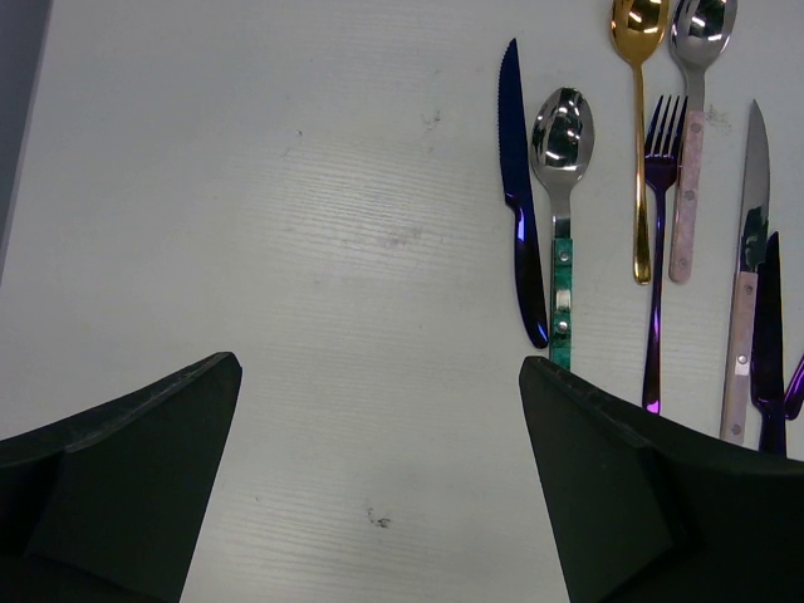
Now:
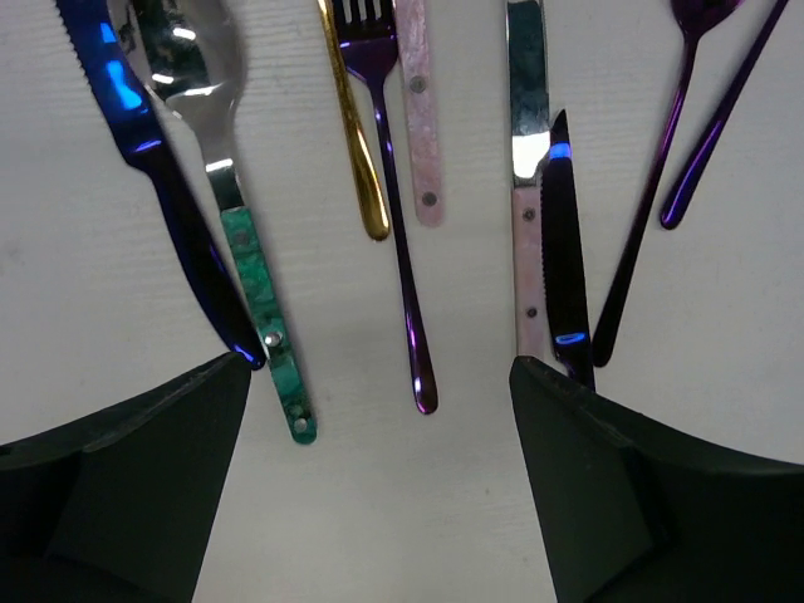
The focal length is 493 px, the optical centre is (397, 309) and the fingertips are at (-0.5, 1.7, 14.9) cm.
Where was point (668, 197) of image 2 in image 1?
out of view
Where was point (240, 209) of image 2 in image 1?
[568, 239]
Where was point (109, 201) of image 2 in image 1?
[485, 219]
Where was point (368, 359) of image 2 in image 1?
[615, 365]
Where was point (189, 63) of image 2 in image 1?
[570, 151]
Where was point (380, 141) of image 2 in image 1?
[656, 224]
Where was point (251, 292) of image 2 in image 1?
[558, 291]
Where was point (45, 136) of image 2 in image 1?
[464, 175]
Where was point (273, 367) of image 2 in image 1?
[555, 347]
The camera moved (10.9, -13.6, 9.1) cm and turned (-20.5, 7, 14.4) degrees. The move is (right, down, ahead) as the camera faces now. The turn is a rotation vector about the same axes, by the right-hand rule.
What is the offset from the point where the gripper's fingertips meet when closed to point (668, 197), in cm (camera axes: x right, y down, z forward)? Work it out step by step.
In image 1: out of view, so can't triangulate
Depth by eye: about 22.9 cm
Right of the camera: about 12.8 cm
Down from the camera: about -5.2 cm
Offset = (right, down, depth) - fingertips = (12.8, -5.2, 22.9) - (-0.5, 1.7, 14.9) = (13.3, -6.9, 8.0) cm
Between the fingers? no
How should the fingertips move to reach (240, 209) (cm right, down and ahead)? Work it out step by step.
In image 1: (568, 239)
Lens distortion: small
Corrected for the turn = (568, 239) rotated by (20.5, -7, -14.4) degrees = (473, 9)
Disparity in x = 473 - 240 = 233 px
Pixels from centre = 473 - 397 = 76 px
Depth = (focal length * move right - pixels from centre * move ahead) / disparity = (493 * 10.9 - 76 * 9.1) / 233 = (5373.7 - 691.6) / 233 = 4682.1 / 233 = 20.1 cm
Right of the camera = (x - centre x) * depth / focal length = (240 - 397) * 20.1 / 493 = -6.4 cm
Down from the camera = (y - centre y) * depth / focal length = (209 - 309) * 20.1 / 493 = -4.1 cm
Offset = (right, down, depth) - fingertips = (-6.4, -4.1, 20.1) - (-0.5, 1.7, 14.9) = (-5.9, -5.8, 5.2) cm
Between the fingers? no
